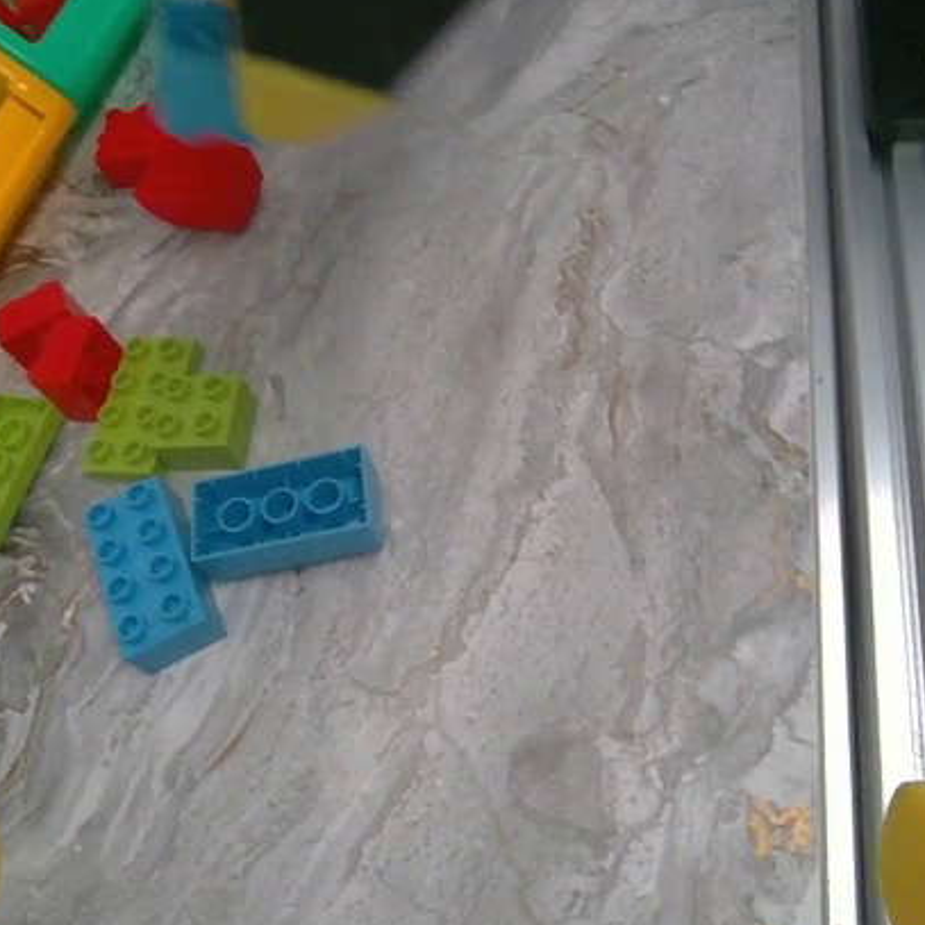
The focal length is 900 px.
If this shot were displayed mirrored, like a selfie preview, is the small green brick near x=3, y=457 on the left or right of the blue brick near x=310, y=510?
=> right
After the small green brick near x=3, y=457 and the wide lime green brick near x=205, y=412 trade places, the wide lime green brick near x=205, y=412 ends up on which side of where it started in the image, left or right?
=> left
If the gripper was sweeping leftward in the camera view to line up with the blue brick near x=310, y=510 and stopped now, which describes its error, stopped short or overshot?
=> stopped short
